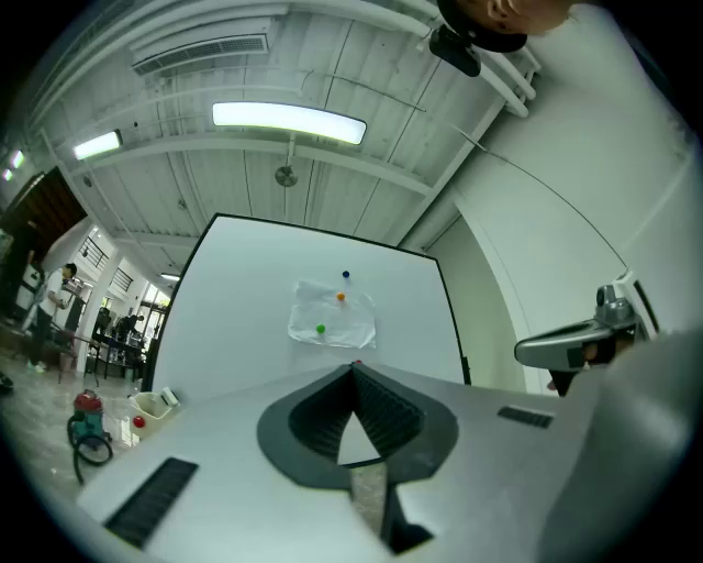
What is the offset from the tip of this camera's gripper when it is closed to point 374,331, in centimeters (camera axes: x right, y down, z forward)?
(7.2, 13.3, 47.6)

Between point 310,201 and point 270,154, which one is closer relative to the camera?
point 270,154

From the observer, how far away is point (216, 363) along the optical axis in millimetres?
369

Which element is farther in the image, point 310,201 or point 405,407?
point 310,201

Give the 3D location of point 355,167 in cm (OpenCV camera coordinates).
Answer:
(3.1, -108.9, 141.8)

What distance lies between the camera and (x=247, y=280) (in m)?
0.523

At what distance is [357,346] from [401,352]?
0.176 meters

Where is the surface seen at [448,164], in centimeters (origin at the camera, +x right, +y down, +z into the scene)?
(106.0, -127.7, 144.9)

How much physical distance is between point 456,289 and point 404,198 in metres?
1.243

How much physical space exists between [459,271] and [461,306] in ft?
1.270

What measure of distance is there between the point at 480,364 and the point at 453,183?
191.6cm

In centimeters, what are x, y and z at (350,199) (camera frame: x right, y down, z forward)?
(-1.4, -98.5, 189.5)

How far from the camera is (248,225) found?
2.073 ft

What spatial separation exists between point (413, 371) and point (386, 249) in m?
0.579

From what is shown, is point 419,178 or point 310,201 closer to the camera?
point 419,178

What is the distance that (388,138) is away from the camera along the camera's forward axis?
1293 mm

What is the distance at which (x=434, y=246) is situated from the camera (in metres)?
2.077

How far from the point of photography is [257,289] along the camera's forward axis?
52.1 centimetres

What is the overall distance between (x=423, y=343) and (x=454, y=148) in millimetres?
1936

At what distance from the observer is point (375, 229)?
91.77 inches

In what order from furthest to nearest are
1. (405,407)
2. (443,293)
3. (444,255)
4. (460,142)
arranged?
(444,255)
(460,142)
(443,293)
(405,407)

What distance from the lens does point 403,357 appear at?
0.571 m

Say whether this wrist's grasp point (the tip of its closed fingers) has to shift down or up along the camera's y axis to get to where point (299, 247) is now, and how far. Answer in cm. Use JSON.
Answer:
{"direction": "up", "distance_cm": 18.8}

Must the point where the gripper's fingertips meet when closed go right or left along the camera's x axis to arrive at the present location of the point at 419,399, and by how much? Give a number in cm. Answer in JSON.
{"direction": "right", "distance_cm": 2.2}

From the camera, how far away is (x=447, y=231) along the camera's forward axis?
6.128 feet

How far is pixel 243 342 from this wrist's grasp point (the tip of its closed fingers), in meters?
0.478

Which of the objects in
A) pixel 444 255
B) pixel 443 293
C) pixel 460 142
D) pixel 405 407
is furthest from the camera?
pixel 444 255
